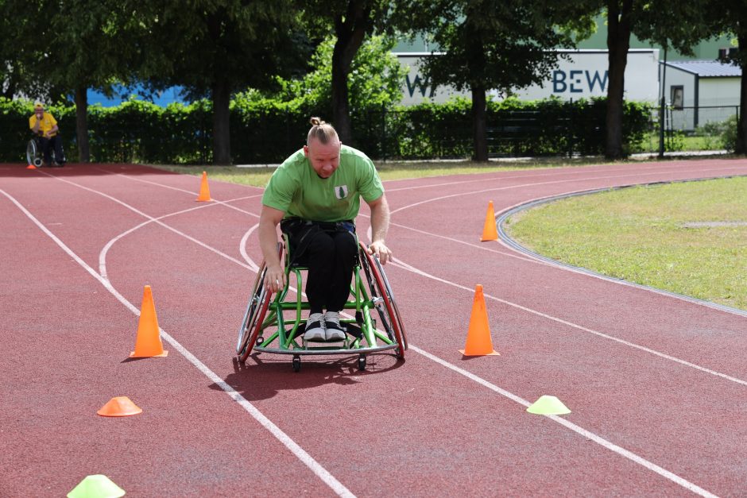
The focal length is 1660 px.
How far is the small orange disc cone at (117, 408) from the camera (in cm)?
925.3
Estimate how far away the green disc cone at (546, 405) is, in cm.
921.4
